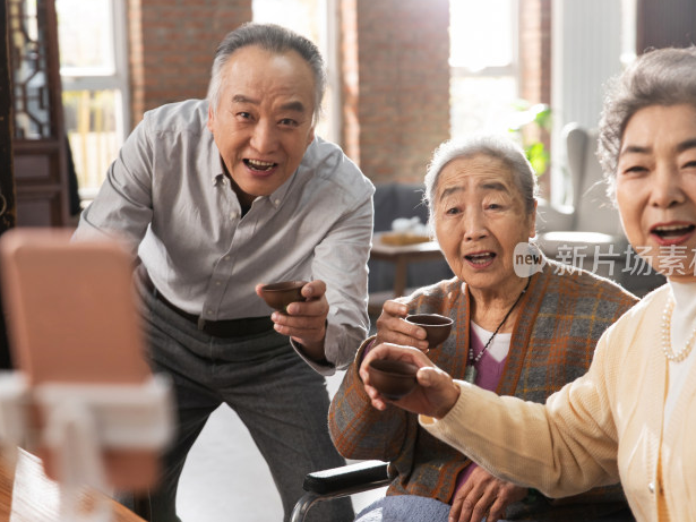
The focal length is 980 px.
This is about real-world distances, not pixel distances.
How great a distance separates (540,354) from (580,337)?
8 centimetres

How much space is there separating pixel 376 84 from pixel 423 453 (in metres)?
6.51

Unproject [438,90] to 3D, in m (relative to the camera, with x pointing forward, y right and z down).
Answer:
(8.49, 0.78, -1.48)

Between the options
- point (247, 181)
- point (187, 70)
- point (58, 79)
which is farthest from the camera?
point (187, 70)

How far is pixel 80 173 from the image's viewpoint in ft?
23.9

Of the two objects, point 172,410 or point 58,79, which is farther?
point 58,79

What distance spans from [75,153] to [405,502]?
595cm

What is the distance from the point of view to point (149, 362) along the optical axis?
8.10 ft

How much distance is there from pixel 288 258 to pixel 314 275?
10 cm

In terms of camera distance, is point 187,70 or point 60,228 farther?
point 187,70

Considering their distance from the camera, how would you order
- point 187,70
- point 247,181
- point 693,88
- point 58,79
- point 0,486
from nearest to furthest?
point 693,88 < point 0,486 < point 247,181 < point 58,79 < point 187,70

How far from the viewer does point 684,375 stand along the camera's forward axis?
1.32m

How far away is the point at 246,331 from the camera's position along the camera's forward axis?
7.97 ft

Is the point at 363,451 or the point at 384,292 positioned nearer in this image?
the point at 363,451

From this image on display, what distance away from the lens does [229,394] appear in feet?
8.00

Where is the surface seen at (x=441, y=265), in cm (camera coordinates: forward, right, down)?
(721, 69, 3)

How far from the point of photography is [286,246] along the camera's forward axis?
2.40 m

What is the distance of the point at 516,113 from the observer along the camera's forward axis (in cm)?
858

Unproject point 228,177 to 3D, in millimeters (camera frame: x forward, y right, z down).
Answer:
(2334, -288, -201)

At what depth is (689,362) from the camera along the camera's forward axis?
1322mm

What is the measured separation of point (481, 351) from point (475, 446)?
0.46 meters

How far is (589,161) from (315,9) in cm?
264

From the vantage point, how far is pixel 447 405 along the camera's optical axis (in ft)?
4.93
